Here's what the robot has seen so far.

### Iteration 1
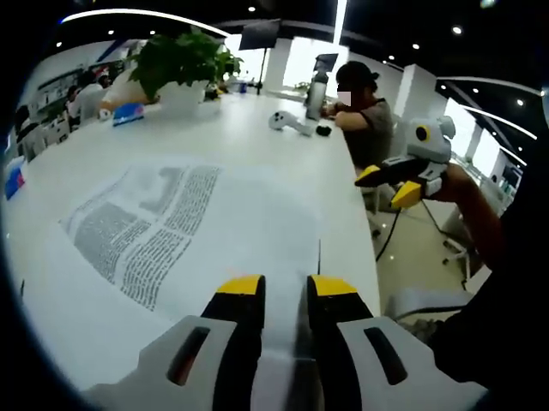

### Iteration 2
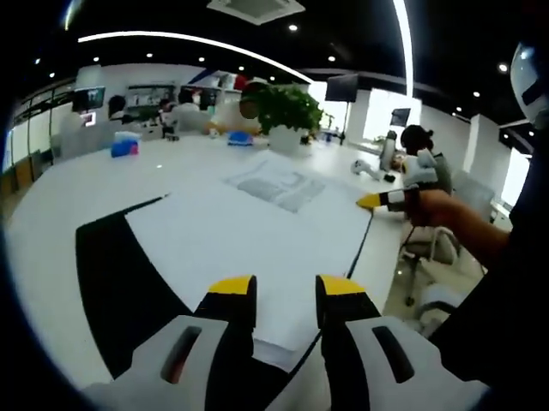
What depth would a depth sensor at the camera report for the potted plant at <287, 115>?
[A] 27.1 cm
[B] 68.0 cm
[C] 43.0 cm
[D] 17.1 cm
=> B
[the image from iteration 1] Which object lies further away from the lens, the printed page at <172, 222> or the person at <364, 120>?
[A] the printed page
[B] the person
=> B
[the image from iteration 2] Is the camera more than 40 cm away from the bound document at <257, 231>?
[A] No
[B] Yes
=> A
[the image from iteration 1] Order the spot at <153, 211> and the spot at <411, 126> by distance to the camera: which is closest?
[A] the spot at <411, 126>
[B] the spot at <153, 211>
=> B
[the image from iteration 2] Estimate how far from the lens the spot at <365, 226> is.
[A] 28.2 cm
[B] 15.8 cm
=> A
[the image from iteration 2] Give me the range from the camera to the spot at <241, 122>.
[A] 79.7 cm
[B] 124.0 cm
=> B
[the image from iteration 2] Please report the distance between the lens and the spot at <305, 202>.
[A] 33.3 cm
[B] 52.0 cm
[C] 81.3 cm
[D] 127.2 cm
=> A
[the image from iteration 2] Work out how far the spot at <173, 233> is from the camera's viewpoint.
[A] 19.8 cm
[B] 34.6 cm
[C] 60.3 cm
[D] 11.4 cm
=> A
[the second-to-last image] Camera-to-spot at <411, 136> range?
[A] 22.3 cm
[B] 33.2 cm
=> A
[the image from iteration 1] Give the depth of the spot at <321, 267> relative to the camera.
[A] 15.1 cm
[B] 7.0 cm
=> A
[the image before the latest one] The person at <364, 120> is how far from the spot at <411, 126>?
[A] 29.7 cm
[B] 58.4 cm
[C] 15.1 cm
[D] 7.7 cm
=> B
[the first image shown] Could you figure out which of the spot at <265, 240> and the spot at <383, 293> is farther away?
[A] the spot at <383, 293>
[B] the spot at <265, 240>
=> A
